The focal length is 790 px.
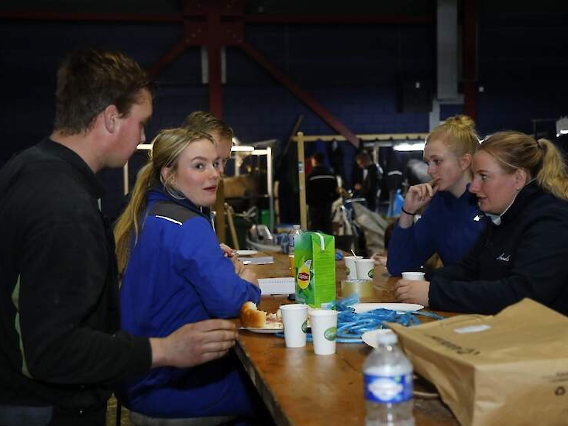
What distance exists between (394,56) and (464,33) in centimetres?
130

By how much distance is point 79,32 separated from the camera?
13.6 m

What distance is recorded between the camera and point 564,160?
8.64 ft

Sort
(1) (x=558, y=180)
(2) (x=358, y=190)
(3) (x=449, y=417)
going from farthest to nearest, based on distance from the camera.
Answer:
1. (2) (x=358, y=190)
2. (1) (x=558, y=180)
3. (3) (x=449, y=417)

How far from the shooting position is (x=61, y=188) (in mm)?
1650

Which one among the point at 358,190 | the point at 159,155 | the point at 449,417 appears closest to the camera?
the point at 449,417

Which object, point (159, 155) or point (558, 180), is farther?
point (159, 155)

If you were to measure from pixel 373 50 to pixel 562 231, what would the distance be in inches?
486

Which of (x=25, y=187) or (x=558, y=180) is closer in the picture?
(x=25, y=187)

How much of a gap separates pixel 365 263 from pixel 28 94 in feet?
37.4

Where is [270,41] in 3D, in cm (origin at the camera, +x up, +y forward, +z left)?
(305, 1399, 25)

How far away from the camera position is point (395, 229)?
361cm

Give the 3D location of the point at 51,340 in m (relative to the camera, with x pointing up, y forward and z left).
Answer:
(-0.25, 1.56, 0.46)

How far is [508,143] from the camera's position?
2604 mm

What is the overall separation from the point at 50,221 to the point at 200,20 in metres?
12.6

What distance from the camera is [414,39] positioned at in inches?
562

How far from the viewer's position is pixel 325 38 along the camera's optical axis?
46.4 feet

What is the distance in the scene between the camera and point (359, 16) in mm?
14061

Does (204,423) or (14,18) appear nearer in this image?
(204,423)

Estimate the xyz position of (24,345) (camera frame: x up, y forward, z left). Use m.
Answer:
(-0.27, 1.60, 0.53)

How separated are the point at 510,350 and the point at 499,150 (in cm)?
135

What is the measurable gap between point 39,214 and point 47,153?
0.22 m

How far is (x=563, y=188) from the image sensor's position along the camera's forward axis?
2460mm
